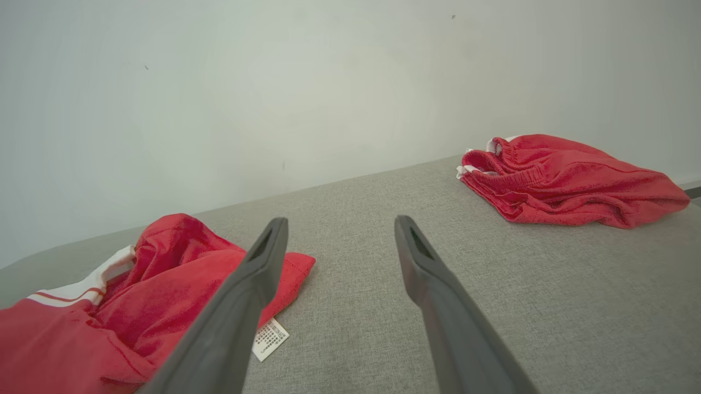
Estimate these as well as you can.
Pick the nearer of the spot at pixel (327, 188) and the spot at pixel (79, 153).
The spot at pixel (327, 188).
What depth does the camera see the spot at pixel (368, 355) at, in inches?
7.1 inches.
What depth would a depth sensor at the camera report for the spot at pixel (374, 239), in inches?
10.9 inches.
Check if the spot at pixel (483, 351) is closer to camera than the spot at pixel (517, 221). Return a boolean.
True
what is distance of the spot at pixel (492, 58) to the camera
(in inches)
19.7 inches.
